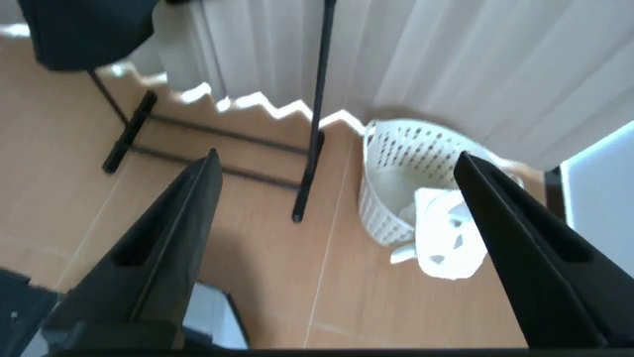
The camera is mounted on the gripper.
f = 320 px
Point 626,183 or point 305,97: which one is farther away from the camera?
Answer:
point 305,97
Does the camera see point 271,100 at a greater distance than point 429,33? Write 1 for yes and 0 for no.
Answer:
1
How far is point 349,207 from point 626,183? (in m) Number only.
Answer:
0.93
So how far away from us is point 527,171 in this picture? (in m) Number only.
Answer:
1.42
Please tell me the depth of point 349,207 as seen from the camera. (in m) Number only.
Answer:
1.28
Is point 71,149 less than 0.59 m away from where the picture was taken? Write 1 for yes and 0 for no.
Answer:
0
